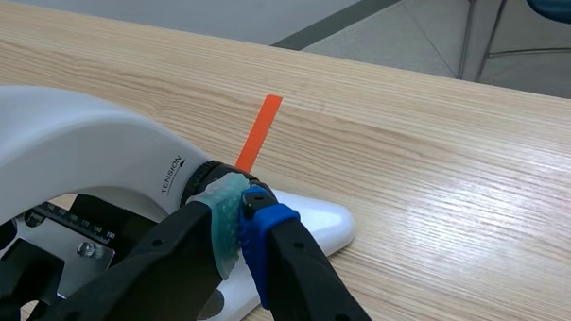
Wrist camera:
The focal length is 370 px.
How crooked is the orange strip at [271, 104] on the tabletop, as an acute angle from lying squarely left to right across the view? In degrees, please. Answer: 67
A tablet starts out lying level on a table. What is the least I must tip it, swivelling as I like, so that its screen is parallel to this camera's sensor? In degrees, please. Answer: 26
